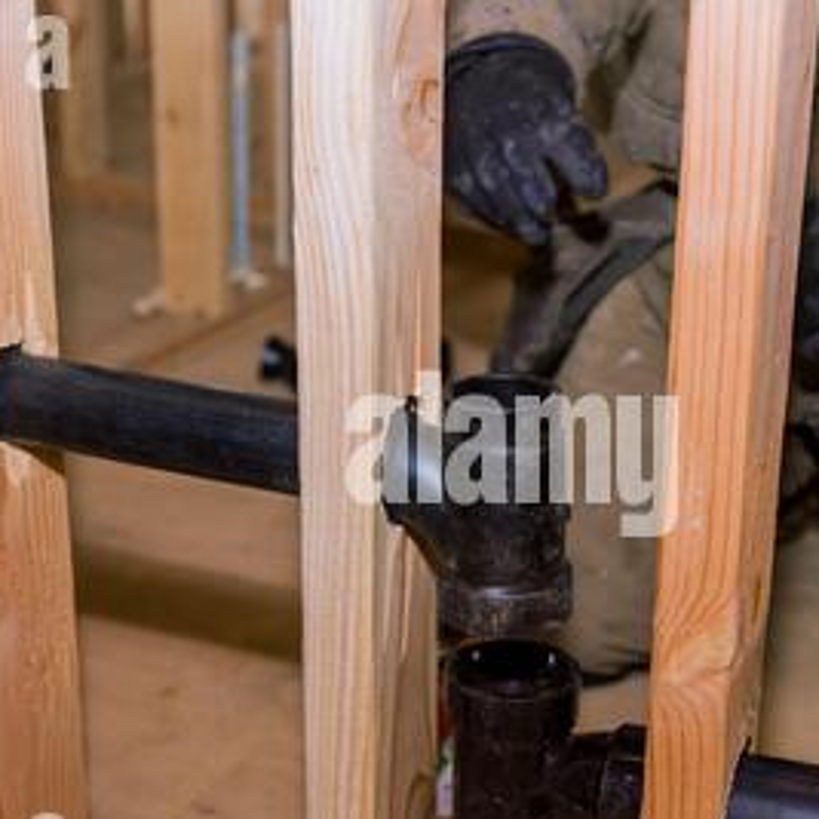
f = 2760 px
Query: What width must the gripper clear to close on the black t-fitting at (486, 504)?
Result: 0.08 metres
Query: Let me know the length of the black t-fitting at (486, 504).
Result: 0.12 metres
